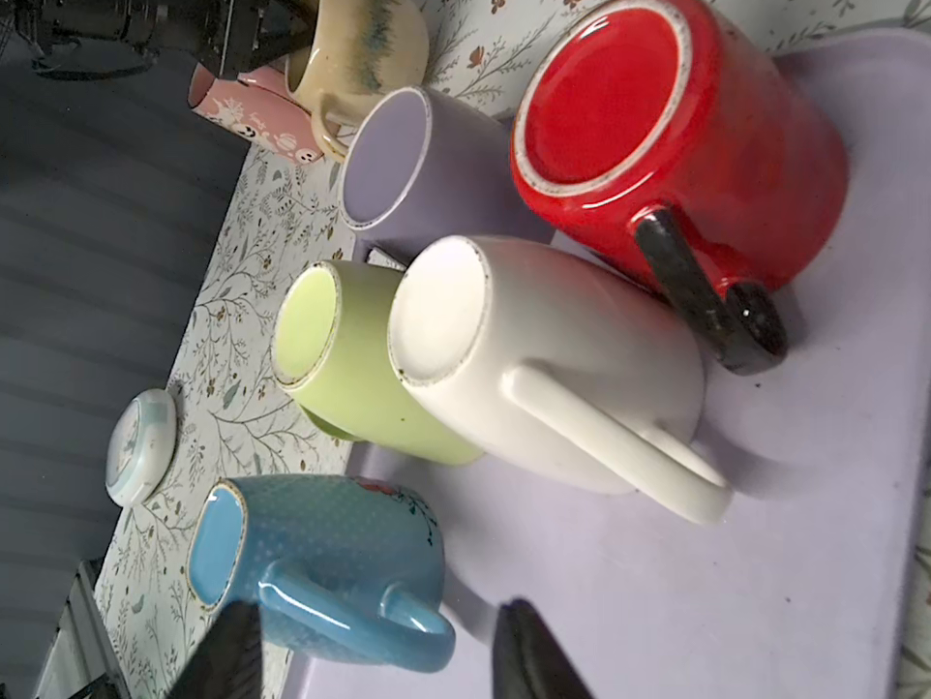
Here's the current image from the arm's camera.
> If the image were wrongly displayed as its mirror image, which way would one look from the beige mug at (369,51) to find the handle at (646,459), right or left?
left
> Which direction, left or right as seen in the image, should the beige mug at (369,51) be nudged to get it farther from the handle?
left
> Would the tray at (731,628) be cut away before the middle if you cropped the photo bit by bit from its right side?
yes
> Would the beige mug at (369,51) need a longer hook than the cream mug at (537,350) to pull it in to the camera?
yes
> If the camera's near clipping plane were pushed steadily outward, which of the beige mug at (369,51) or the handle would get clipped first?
the handle
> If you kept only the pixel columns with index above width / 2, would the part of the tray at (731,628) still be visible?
yes
